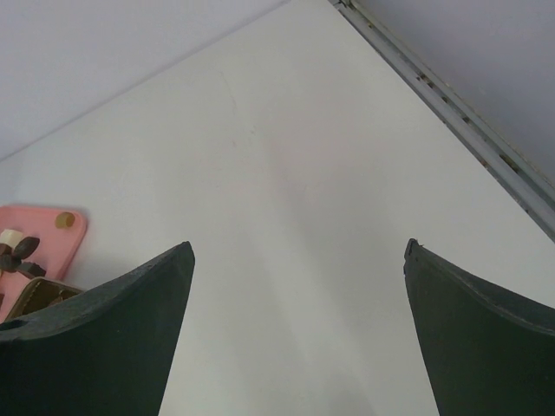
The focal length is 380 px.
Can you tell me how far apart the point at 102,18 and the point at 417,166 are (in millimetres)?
530

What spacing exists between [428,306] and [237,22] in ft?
2.20

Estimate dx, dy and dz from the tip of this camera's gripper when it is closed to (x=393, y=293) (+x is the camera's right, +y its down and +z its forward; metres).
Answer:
(0.107, 0.068, 0.216)

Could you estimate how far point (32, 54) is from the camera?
23.87 inches

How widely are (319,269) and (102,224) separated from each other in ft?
1.09

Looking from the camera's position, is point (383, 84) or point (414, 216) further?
point (383, 84)

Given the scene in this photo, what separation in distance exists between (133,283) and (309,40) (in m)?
0.58

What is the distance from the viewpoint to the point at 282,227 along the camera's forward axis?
17.56 inches

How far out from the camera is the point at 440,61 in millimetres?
496

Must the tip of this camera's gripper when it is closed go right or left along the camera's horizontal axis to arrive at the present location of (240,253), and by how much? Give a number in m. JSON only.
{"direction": "left", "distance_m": 0.051}

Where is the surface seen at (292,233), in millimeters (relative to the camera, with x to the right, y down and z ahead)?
(18, 30, 438)

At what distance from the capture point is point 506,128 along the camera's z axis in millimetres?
431

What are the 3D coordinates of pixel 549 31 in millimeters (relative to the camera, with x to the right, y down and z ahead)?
(241, -157, 314)

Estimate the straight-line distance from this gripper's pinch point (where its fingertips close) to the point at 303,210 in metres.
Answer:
0.30

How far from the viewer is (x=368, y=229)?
408 mm

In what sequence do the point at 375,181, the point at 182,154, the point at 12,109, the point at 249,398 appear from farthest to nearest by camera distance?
the point at 12,109
the point at 182,154
the point at 375,181
the point at 249,398

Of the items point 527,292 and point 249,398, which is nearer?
point 527,292

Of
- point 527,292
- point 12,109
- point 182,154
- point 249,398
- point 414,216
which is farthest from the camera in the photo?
point 12,109

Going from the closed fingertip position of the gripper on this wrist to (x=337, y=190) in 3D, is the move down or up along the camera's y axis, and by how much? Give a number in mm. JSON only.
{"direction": "up", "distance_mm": 38}

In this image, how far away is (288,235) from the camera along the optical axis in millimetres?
438

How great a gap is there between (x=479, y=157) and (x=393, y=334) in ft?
0.79

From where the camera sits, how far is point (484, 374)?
8.2 cm

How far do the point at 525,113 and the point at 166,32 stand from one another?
55.9 cm

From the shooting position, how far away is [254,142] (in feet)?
1.73

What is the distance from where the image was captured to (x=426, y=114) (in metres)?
0.46

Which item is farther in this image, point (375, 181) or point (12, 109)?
point (12, 109)

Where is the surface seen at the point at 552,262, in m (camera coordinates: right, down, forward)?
(0.257, 0.051, 0.329)
